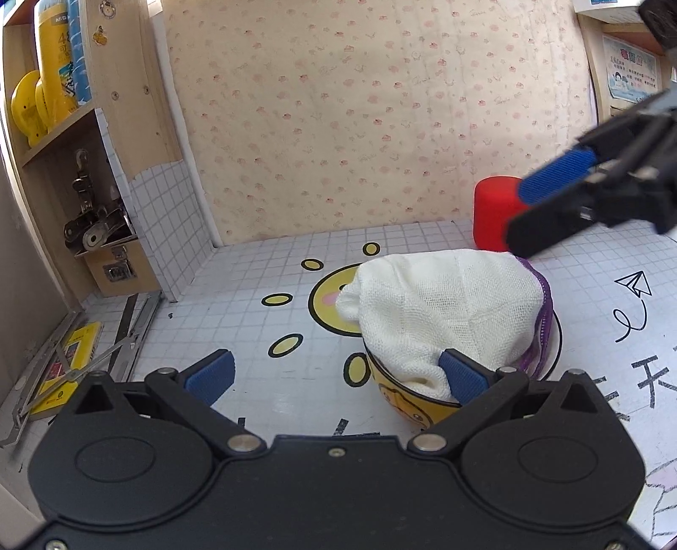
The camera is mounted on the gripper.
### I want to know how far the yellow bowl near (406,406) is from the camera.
Depth: 14.2 cm.

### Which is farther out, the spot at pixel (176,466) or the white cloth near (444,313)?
the white cloth near (444,313)

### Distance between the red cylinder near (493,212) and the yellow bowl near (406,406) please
About 23.6 cm, straight-line.

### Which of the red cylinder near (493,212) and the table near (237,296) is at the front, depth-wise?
It looks like the red cylinder is nearer.

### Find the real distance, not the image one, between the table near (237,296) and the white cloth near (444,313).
About 24.7 cm, straight-line.

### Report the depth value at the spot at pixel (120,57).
I'd estimate 23.2 cm.

